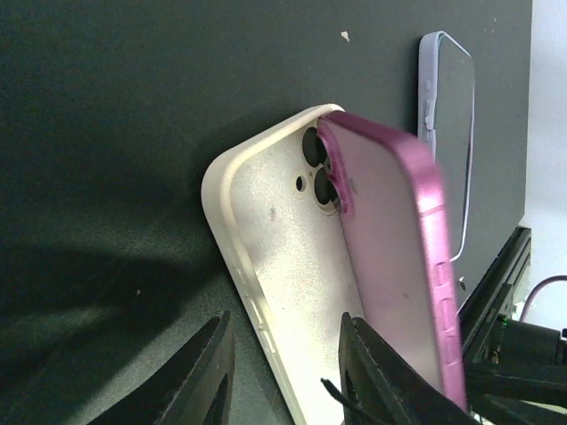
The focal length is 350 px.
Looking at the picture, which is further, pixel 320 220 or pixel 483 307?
pixel 483 307

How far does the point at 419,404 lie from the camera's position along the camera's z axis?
0.173 ft

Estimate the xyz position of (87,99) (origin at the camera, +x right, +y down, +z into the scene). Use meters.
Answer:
(-0.046, -0.027, 0.082)

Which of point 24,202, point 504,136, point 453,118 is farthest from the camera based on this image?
point 504,136

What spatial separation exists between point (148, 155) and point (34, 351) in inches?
2.08

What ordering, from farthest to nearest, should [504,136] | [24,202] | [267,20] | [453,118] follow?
[504,136]
[453,118]
[267,20]
[24,202]

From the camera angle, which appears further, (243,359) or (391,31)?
(391,31)

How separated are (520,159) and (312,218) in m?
0.492

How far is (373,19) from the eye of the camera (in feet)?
0.573

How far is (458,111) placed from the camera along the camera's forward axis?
0.242 meters

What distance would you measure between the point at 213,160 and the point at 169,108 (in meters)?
0.020

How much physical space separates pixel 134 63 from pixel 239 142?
39 millimetres

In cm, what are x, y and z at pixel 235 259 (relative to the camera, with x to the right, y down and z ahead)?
(-1.4, 1.4, 10.5)

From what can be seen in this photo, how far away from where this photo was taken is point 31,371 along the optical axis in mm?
77

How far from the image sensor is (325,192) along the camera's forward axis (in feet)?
0.475

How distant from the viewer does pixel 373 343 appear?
0.243 feet

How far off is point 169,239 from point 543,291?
73.9 centimetres

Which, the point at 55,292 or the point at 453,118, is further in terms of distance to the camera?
the point at 453,118

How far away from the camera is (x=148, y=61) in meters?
0.092

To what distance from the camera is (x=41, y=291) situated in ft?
0.254

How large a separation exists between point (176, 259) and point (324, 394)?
100 mm

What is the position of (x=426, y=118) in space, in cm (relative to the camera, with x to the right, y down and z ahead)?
(8.6, -5.7, 21.0)

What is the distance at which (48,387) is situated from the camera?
0.262 ft
